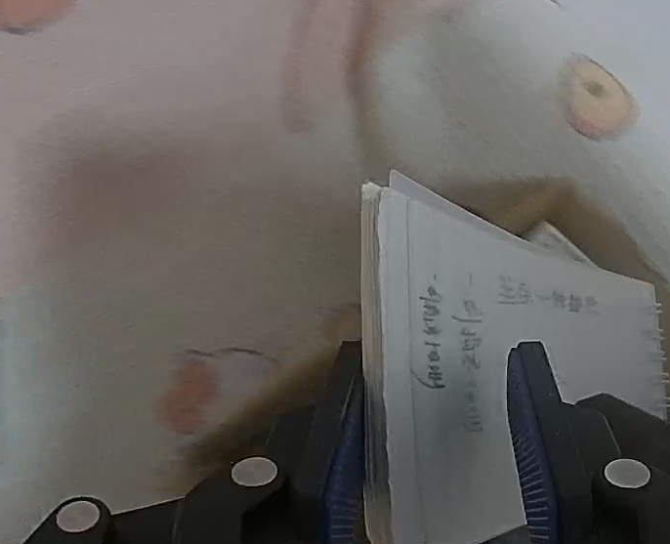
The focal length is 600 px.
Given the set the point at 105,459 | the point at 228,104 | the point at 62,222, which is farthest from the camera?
the point at 228,104

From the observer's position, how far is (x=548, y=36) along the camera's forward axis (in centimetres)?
36.8

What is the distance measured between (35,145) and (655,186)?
410mm

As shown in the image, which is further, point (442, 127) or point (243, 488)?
point (442, 127)

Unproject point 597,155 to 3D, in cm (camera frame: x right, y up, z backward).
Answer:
(16.8, 7.4, -35.4)

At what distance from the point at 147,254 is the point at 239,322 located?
81 mm

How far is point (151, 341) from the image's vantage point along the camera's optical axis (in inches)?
15.14

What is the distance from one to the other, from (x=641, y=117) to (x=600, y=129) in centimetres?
3.2

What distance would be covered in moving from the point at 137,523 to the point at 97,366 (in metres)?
0.30

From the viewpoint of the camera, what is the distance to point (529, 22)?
0.37 m

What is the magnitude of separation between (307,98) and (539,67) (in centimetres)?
20.0

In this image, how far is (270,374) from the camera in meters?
0.41

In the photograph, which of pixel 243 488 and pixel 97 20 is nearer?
pixel 243 488

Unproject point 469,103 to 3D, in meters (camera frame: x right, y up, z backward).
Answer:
(0.092, 0.118, -0.399)

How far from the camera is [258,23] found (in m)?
0.44

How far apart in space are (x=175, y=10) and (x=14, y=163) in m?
0.15

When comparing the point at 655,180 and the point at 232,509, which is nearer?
the point at 232,509

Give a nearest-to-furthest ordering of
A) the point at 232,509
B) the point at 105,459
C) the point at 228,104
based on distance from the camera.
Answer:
the point at 232,509 < the point at 105,459 < the point at 228,104

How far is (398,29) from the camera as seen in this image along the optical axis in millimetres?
414

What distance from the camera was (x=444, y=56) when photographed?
39.9cm

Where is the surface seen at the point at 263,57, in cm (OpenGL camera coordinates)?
(-6.2, 16.8, -45.5)

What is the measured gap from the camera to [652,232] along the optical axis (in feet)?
1.12

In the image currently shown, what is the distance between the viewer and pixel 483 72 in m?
0.39
